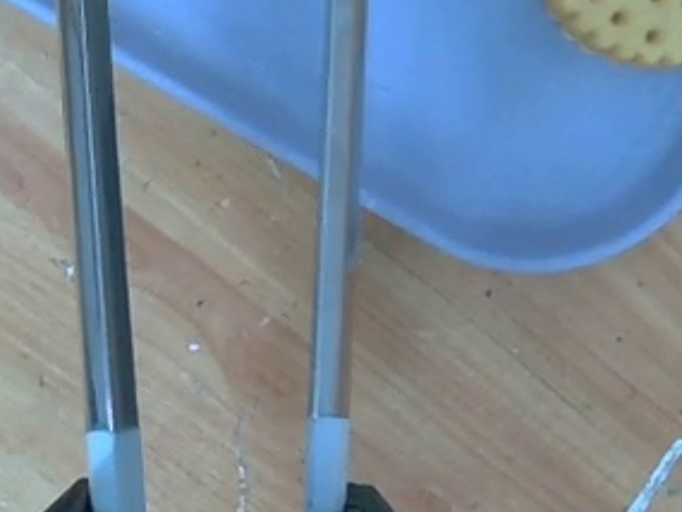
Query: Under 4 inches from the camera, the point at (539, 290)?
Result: nope
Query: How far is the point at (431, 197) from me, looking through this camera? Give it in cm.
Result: 20.2 centimetres, roughly.
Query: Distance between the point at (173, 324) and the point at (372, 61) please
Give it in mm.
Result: About 65 millimetres, straight-line.
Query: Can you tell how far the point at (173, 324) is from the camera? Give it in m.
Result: It's 0.211 metres away.
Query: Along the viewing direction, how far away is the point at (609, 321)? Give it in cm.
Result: It's roughly 21.5 centimetres from the lens.
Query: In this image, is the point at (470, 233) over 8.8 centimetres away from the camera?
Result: yep
